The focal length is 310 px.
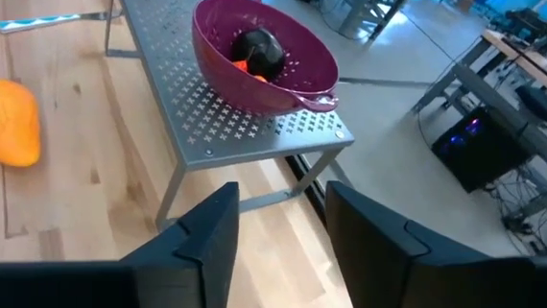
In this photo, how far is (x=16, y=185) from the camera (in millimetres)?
307

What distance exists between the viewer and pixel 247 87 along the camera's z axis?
254 mm

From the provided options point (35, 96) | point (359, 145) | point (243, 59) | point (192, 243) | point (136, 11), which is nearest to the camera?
point (192, 243)

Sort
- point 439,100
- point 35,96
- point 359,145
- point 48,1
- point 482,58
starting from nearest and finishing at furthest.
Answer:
point 35,96 < point 48,1 < point 359,145 < point 482,58 < point 439,100

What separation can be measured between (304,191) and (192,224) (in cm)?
41.5

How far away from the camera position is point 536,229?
2.453 m

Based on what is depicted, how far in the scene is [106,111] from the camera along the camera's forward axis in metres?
0.410

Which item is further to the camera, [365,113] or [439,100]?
[439,100]

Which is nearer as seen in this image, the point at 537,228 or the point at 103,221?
the point at 103,221

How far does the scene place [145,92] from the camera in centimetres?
46.2

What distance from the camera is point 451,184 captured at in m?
2.387

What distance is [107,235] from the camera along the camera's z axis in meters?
0.319

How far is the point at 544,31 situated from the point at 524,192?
121.3cm

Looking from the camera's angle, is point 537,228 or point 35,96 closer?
point 35,96

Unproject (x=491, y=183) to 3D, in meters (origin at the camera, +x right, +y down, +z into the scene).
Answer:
(1.693, 0.230, 2.494)

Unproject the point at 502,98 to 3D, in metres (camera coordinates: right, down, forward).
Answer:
(1.640, -0.401, 2.289)

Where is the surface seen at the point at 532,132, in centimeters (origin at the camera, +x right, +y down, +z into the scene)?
(169.6, -14.0, 210.9)

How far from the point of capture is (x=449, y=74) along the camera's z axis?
2.593 m

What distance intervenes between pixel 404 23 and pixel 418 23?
0.212m

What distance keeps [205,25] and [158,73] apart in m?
0.066

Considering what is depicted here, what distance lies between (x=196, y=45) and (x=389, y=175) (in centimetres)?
204.4

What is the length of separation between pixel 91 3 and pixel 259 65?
1.401 feet

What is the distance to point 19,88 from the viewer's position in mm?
326
